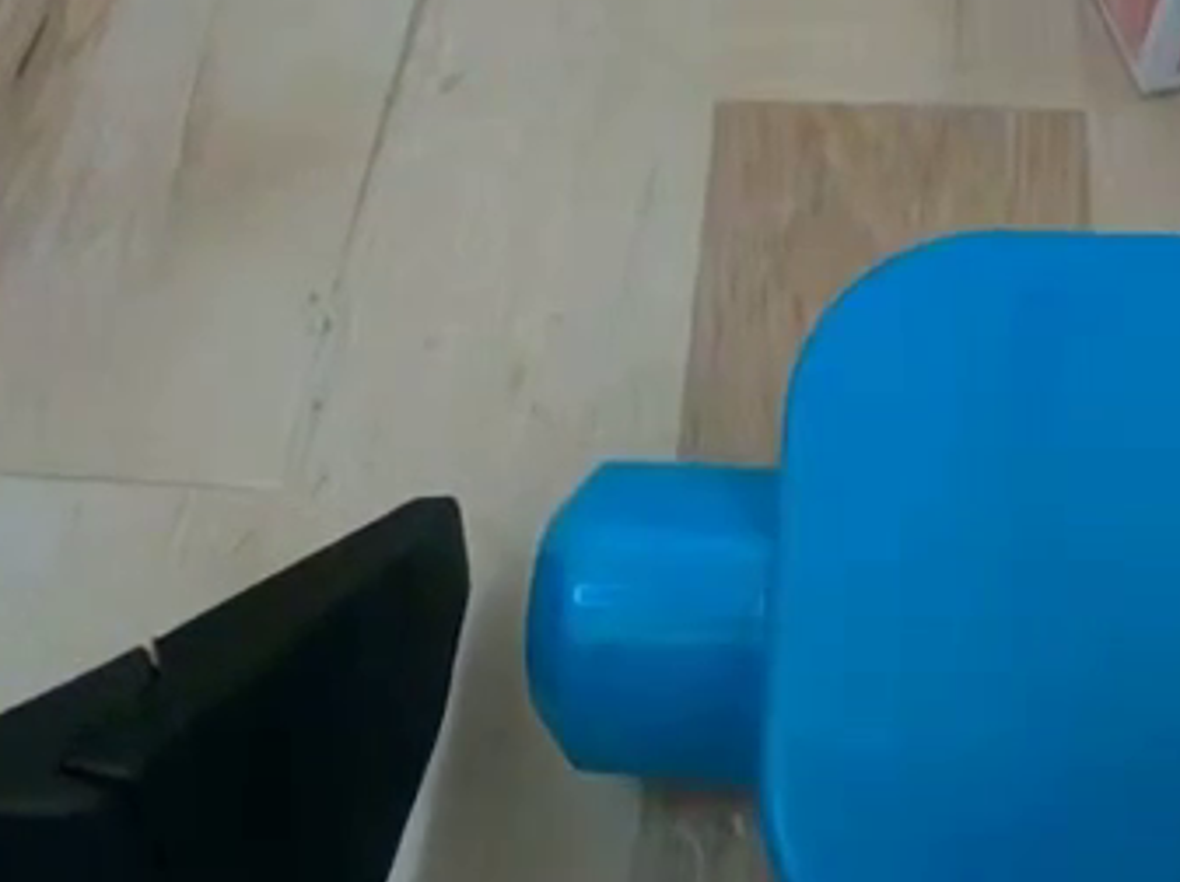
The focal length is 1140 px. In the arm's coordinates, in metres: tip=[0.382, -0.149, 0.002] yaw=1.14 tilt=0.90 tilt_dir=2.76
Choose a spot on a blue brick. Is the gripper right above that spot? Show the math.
Blue brick: pixel (1017, 593)
Where the gripper would land: (844, 559)
Error right in the picture ≈ 0.012 m
Error up in the picture ≈ -0.012 m
Picture right, in the arm's axes = (cos(yaw), sin(yaw)) = (cos(1.14), sin(1.14)) = (0.418, 0.909)
Picture up, in the arm's axes = (-sin(yaw), cos(yaw)) = (-0.909, 0.418)
Move = error right × picture right + error up × picture up = 0.012 × (0.418, 0.909) + (-0.012) × (-0.909, 0.418) = (0.016, 0.006) m
New position = tip + move = (0.382, -0.149) + (0.016, 0.006) = (0.398, -0.143) m
Length of the move = √(0.016² + 0.006²) = 0.017 m
Lined up (within 0.02 m)? 0.017 < 0.02, so yes
